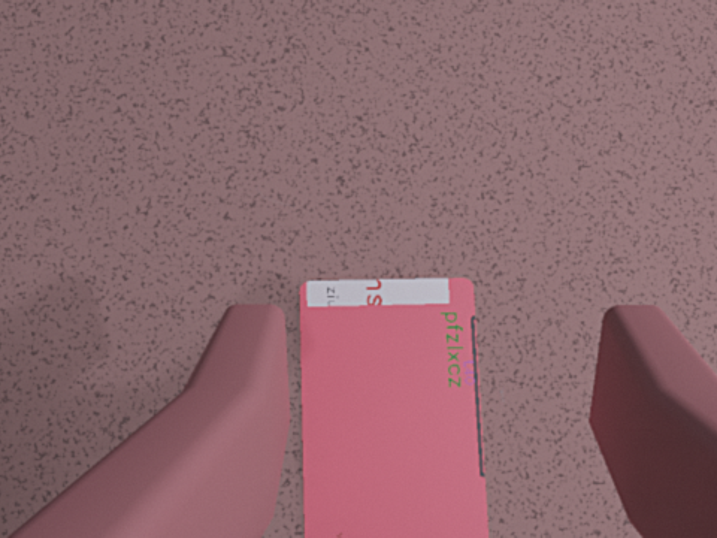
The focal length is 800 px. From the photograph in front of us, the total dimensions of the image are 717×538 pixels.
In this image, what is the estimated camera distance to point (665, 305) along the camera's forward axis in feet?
0.83

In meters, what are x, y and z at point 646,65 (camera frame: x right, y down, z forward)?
(0.097, -0.069, 0.269)

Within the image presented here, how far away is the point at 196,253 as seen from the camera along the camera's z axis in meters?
0.24

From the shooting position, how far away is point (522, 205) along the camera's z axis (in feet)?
0.84

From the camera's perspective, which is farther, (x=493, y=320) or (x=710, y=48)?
(x=710, y=48)

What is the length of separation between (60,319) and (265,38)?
109mm

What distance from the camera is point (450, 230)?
25.3 centimetres

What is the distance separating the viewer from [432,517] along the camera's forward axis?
0.772 ft

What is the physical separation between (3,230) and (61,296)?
1.05 inches

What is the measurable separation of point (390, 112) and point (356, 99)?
0.47 inches

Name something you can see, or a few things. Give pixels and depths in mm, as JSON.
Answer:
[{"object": "card", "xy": [392, 410], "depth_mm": 240}]

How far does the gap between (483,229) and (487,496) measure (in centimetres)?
8.2

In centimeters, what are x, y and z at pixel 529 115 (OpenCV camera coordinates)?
(5.6, -5.0, 26.2)

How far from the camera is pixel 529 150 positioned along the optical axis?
260 mm

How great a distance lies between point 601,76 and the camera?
0.877 ft

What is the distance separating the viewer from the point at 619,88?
26.7 cm
